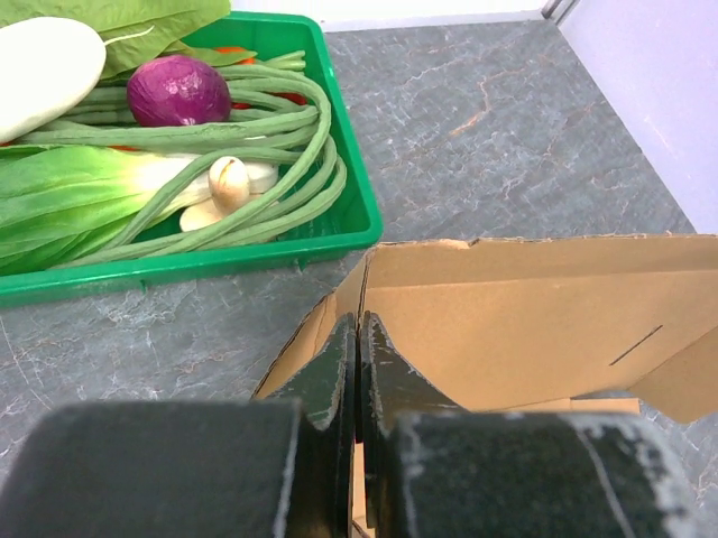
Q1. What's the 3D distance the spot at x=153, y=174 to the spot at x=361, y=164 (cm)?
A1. 16.3 cm

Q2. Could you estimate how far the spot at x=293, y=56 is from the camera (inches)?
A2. 16.5 in

